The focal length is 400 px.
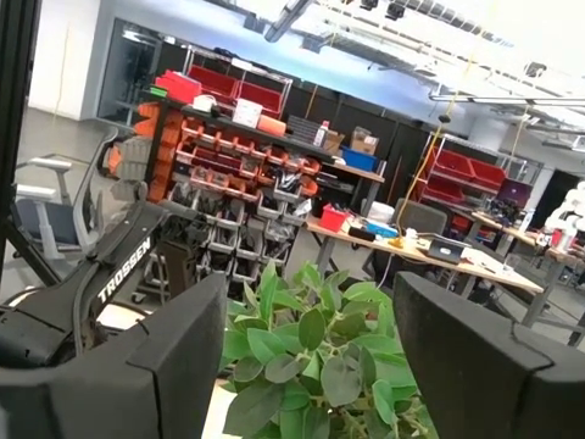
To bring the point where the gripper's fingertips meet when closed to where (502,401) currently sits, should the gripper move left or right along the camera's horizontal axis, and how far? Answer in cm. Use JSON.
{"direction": "right", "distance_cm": 2.9}

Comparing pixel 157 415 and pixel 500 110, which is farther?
pixel 500 110

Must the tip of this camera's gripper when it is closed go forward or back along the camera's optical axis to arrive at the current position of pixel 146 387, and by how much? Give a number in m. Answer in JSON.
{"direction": "back", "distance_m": 0.055}

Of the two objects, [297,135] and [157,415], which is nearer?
[157,415]

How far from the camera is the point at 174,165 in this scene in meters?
2.403

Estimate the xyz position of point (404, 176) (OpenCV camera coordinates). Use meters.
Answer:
(1.412, -0.552, 5.115)

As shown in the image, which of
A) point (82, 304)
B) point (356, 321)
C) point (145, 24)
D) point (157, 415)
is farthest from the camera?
point (145, 24)

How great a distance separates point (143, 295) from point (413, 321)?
2339mm

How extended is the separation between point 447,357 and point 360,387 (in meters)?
0.173

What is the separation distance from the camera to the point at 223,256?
2412 millimetres

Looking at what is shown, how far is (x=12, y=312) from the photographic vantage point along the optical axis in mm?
332

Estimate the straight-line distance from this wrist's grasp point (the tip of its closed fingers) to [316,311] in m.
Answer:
0.161

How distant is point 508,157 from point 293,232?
12.852ft

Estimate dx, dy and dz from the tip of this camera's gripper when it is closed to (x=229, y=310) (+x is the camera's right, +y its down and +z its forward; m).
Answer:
(-0.054, 0.052, 0.196)

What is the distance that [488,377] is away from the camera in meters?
0.068

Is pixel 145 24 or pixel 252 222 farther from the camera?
pixel 145 24

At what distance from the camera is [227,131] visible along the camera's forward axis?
7.330 ft

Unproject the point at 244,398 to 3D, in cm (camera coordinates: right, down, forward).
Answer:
(-3.1, 11.6, 25.3)

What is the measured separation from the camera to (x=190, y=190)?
233.7 centimetres

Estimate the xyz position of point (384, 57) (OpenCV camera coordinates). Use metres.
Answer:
(1.128, -1.993, 4.931)

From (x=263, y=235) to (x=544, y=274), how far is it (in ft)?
8.338

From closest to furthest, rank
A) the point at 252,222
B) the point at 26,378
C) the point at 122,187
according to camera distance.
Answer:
1. the point at 26,378
2. the point at 252,222
3. the point at 122,187

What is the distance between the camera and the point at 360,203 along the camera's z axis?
16.431ft

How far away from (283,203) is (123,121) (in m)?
3.681

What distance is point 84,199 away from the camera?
7.202ft

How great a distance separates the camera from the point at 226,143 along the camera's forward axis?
2240 millimetres

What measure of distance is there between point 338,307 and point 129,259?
0.791ft
